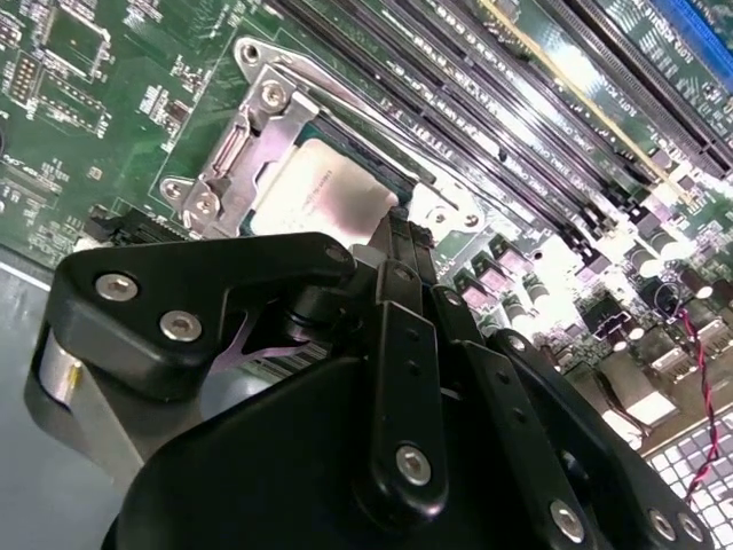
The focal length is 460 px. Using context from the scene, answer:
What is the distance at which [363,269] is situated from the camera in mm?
122

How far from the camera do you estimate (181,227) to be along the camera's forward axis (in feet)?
0.563

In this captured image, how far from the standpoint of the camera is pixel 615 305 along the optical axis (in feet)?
0.597

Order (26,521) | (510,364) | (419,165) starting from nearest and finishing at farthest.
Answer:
(510,364) < (419,165) < (26,521)

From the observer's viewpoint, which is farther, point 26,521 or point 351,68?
point 26,521

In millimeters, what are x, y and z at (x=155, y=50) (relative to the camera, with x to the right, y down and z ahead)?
(-65, -69, 140)

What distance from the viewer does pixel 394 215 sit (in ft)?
0.519

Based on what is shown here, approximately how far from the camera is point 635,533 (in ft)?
0.245

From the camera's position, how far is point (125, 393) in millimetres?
69

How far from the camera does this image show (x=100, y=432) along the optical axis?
2.73 inches

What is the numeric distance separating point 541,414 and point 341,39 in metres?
0.116

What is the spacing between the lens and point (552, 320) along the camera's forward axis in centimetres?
19.4

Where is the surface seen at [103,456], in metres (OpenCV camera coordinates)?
(-0.041, 0.029, 0.070)

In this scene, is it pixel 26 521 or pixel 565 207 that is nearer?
pixel 565 207

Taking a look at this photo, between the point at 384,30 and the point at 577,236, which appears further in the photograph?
the point at 577,236

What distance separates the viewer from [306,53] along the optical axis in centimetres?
13.9

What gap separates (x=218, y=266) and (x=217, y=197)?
0.079 m

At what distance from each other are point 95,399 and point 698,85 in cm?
18.3

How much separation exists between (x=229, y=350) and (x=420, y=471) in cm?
4.8

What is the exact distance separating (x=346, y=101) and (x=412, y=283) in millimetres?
65

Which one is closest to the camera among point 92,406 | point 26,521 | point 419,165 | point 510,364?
point 92,406

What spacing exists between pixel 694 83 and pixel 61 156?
0.698ft

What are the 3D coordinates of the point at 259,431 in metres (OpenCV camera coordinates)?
(-0.015, 0.023, 0.065)
